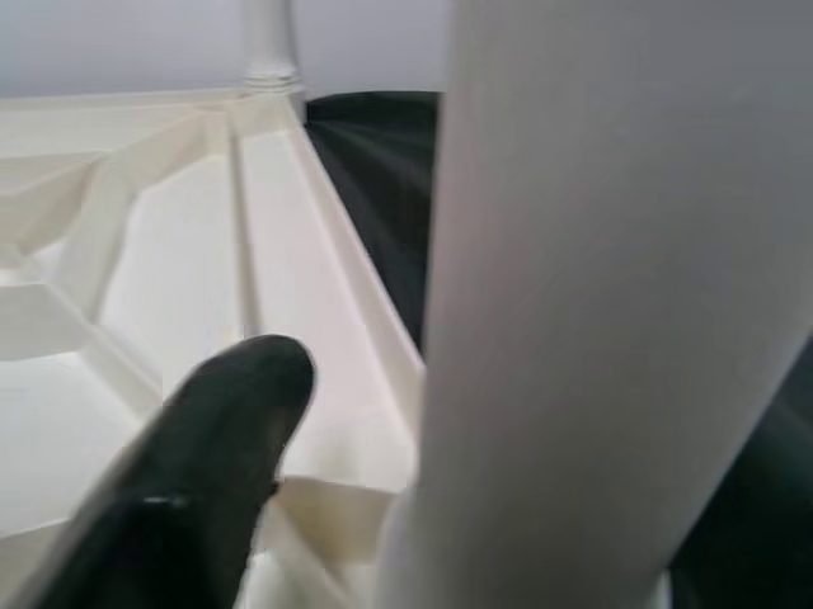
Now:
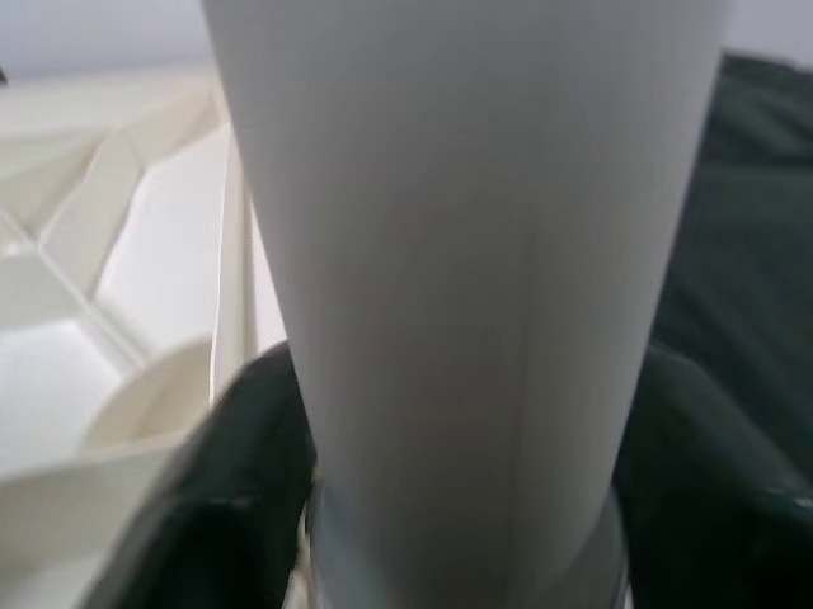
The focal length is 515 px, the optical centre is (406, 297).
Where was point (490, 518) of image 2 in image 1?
out of view
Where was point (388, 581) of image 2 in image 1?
out of view
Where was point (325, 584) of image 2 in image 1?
out of view
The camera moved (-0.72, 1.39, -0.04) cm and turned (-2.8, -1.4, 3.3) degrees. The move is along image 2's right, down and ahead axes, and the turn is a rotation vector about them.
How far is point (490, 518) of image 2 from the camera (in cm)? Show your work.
Match in image 1: out of view, so can't triangulate
Estimated depth ≈ 5.7 cm
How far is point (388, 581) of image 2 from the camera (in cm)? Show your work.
Match in image 1: out of view, so can't triangulate
Estimated depth ≈ 6.4 cm
